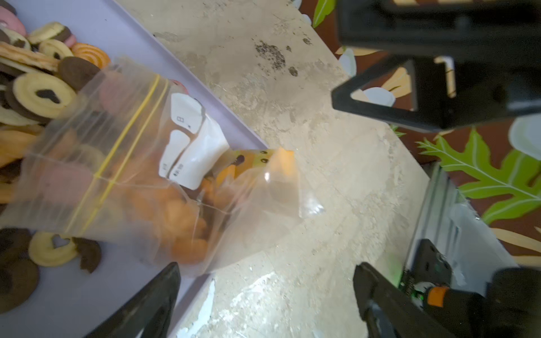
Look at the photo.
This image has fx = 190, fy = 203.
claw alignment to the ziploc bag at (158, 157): Left 64 millimeters / up 43 millimeters.
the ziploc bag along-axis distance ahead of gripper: 38 millimeters.
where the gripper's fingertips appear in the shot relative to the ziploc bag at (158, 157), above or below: Below.
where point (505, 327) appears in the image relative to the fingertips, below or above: Below.
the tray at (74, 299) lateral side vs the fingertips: Left.
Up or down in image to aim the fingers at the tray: Down.
